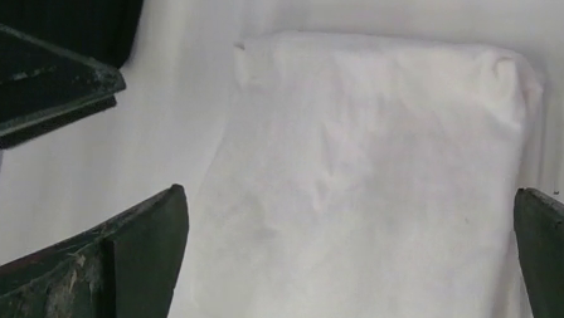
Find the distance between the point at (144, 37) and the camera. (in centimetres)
Roughly 58.8 centimetres
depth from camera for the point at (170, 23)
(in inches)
Roughly 22.0 inches
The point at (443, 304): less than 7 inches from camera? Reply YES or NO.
NO
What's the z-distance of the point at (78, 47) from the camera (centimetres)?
Roughly 62.0 centimetres
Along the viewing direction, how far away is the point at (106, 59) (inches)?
Roughly 23.2 inches
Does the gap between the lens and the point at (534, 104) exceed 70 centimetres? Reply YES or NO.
NO
